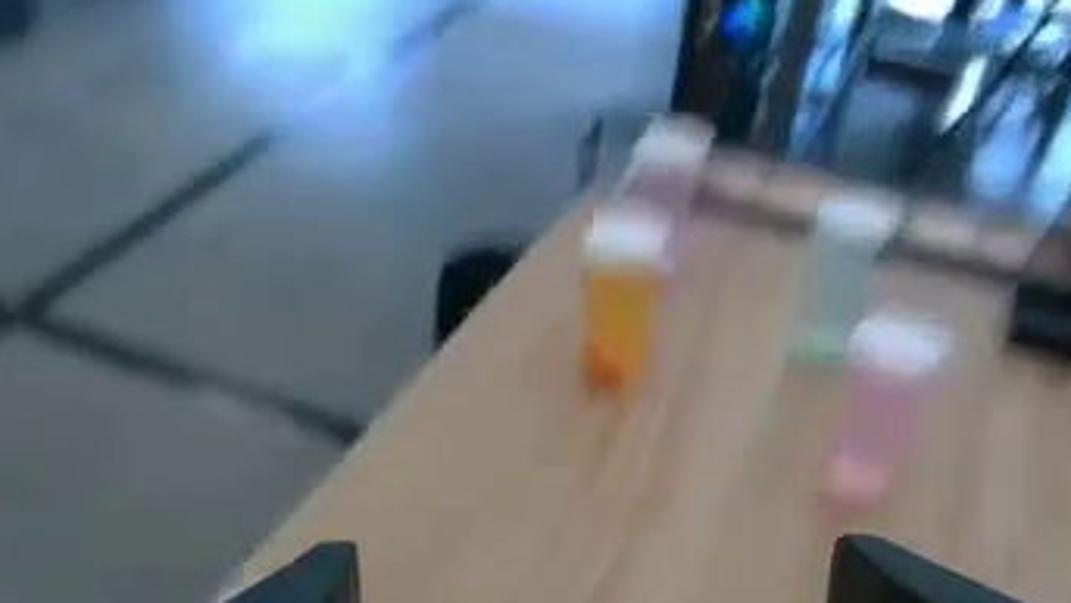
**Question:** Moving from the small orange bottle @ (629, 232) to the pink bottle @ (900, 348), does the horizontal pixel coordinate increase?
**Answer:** Yes.

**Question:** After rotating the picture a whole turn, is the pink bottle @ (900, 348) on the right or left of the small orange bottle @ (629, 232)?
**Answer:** Right.

